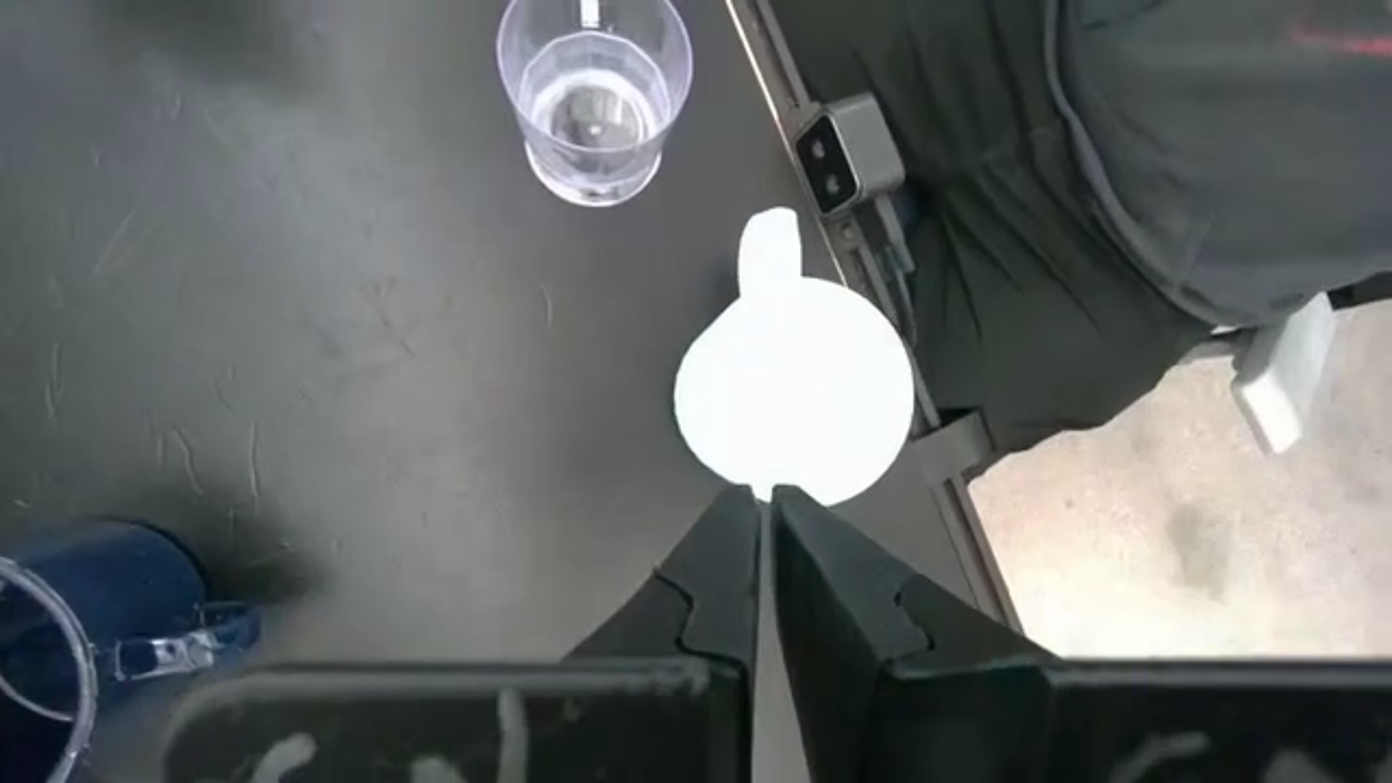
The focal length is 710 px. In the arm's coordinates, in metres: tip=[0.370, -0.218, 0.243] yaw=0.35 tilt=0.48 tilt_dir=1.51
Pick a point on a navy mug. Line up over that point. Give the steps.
Navy mug: pixel (114, 623)
Going straight down, the gripper lands at: (622, 480)
Error right in the image ≈ -0.188 m
Error up in the image ≈ -0.048 m
Image right, in the arm's axes = (cos(yaw), sin(yaw)) = (cos(0.35), sin(0.35)) = (0.939, 0.343)
Image up, in the arm's axes = (-sin(yaw), cos(yaw)) = (-0.343, 0.939)
Move = error right × image right + error up × image up = -0.188 × (0.939, 0.343) + (-0.048) × (-0.343, 0.939) = (-0.160, -0.110) m
Goal = tip + move = (0.370, -0.218) + (-0.160, -0.110) = (0.210, -0.328) m
Distance to move = √((-0.160)² + (-0.110)²) = 0.194 m
Lined up to begin with (within 0.02 m)? 0.194 ≥ 0.02, so no
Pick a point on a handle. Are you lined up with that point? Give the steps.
Handle: pixel (185, 653)
Going straight down, the gripper lands at: (622, 480)
Error right in the image ≈ -0.168 m
Error up in the image ≈ -0.062 m
Image right, in the arm's axes = (cos(yaw), sin(yaw)) = (cos(0.35), sin(0.35)) = (0.939, 0.343)
Image up, in the arm's axes = (-sin(yaw), cos(yaw)) = (-0.343, 0.939)
Move = error right × image right + error up × image up = -0.168 × (0.939, 0.343) + (-0.062) × (-0.343, 0.939) = (-0.136, -0.116) m
Goal = tip + move = (0.370, -0.218) + (-0.136, -0.116) = (0.234, -0.334) m
Distance to move = √((-0.136)² + (-0.116)²) = 0.179 m
Lined up (within 0.02 m)? 0.179 ≥ 0.02, so no
